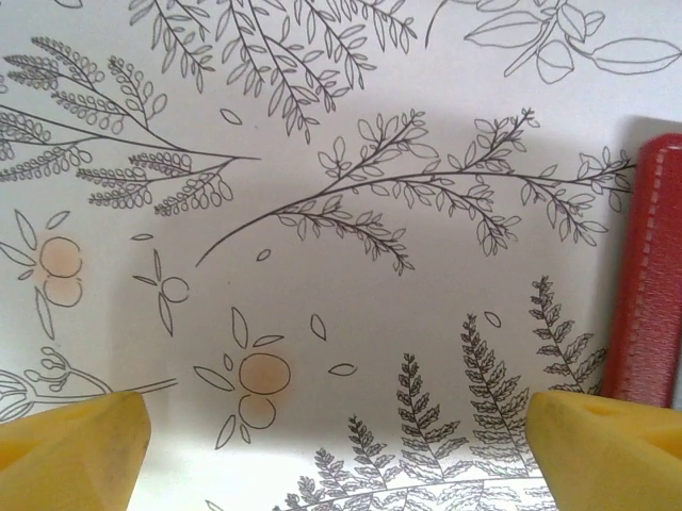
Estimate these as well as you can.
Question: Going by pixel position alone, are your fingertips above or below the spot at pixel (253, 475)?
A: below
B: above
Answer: B

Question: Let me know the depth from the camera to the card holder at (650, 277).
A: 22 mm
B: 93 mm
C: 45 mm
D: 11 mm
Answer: B

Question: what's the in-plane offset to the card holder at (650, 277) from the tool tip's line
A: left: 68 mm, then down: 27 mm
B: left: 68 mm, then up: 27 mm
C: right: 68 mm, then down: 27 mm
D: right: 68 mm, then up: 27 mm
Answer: D

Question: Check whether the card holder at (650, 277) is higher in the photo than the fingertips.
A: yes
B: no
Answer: A

